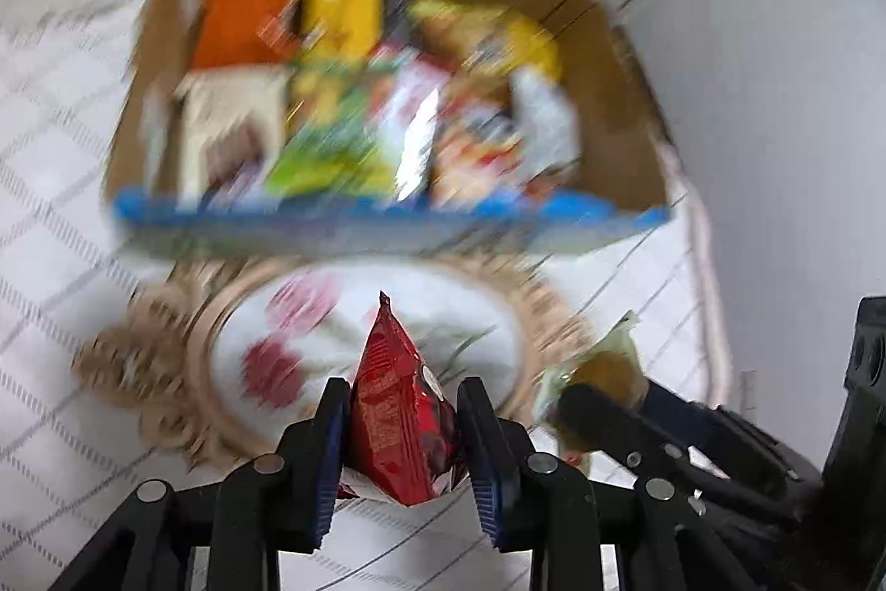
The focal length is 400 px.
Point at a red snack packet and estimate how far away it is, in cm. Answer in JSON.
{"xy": [395, 416], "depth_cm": 9.4}
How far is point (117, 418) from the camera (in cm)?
17.6
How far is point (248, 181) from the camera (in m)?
0.198
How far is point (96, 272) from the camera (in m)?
0.181
